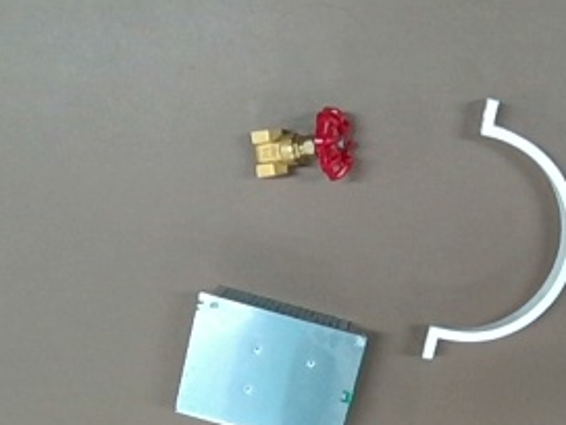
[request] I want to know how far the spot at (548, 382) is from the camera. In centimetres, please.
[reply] around 61 centimetres
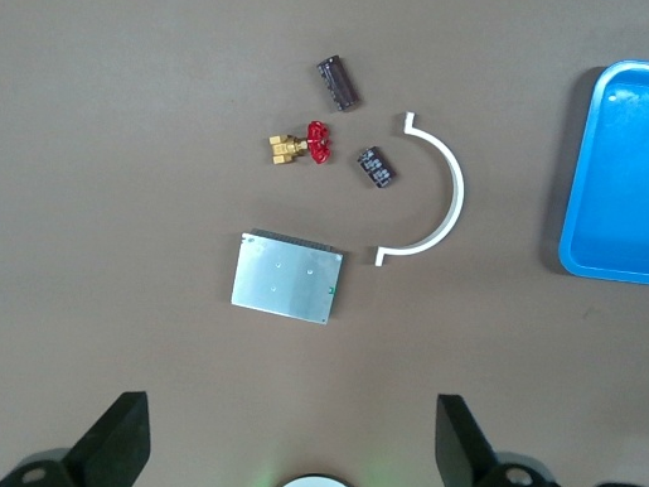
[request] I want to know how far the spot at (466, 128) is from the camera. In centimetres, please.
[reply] around 61 centimetres
